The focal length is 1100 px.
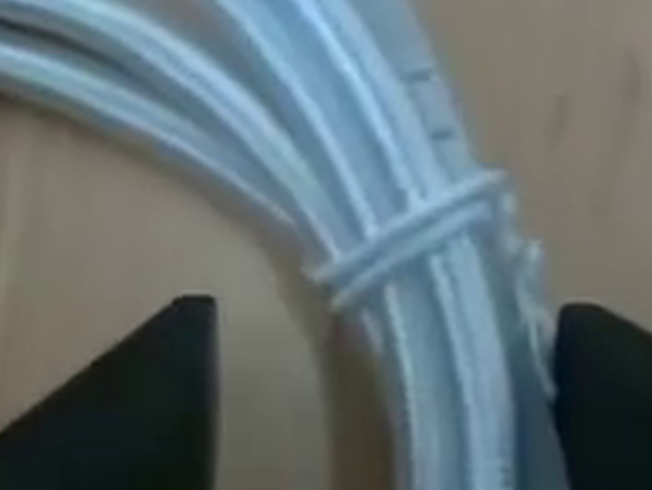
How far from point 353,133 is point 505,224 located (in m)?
0.016

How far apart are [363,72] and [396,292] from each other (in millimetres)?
19

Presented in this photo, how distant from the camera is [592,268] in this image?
0.119 metres

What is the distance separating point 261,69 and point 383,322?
0.082 feet

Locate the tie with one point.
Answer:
[420, 231]

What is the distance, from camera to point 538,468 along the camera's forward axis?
0.104 m

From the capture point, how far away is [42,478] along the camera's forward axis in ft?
0.231

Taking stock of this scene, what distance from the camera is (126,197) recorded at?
0.354 feet

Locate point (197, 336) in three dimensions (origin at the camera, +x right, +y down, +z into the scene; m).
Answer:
(-0.012, 0.008, 0.099)

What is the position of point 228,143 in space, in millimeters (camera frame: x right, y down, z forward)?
(-9, -10, 103)

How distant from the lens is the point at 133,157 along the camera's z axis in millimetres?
108

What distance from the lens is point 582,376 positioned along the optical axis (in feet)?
0.324

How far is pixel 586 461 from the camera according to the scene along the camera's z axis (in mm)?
100

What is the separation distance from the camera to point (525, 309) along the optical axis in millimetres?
100
